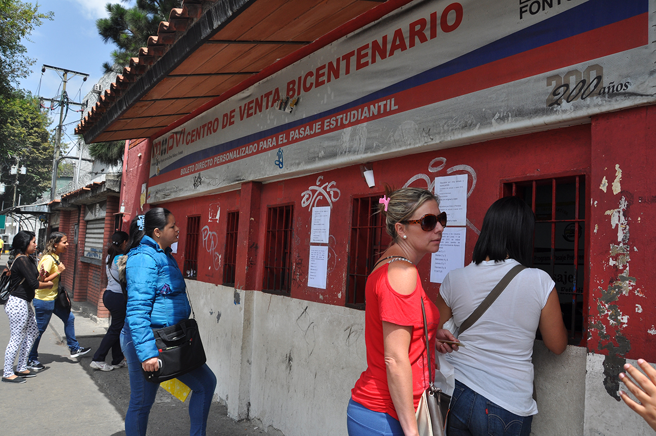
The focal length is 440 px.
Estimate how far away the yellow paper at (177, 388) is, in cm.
355.3
